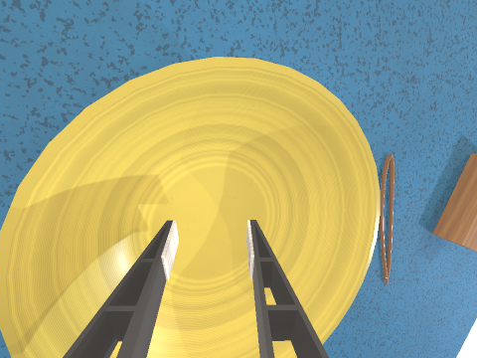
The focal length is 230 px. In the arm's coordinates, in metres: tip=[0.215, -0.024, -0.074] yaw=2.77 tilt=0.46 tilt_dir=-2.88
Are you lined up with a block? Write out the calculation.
Block: pixel (475, 200)
Going straight down, the gripper lands at: (203, 218)
Gap right in the picture ≈ 0.272 m
Gap up in the picture ≈ -0.021 m (measured in the arm's xy plane; from this camera angle, the point appears above the landing spot)
Picture right, in the arm's axes = (cos(yaw), sin(yaw)) = (cos(2.77), sin(2.77)) = (-0.932, 0.363)
Picture up, in the arm's axes = (-sin(yaw), cos(yaw)) = (-0.363, -0.932)
Move = gap right × picture right + gap up × picture up = 0.272 × (-0.932, 0.363) + (-0.021) × (-0.363, -0.932) = (-0.246, 0.118) m
Goal = tip + move = (0.215, -0.024) + (-0.246, 0.118) = (-0.031, 0.094) m
Distance to move = √((-0.246)² + 0.118²) = 0.273 m
Lined up (within 0.02 m)? 0.273 ≥ 0.02, so no
